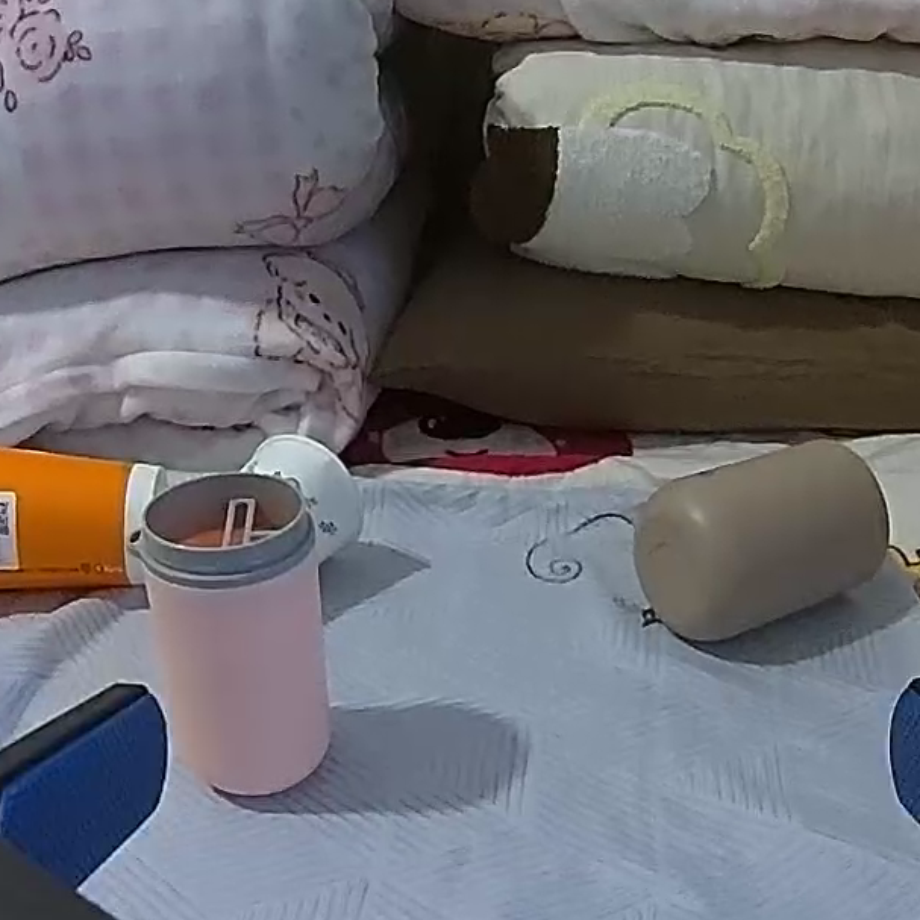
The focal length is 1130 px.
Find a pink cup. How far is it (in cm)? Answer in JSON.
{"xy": [229, 544], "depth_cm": 39.1}
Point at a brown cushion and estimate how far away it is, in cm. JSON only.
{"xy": [499, 332], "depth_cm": 74.2}
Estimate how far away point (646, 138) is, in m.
0.683
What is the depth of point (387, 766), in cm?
44.1
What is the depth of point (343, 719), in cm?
46.9
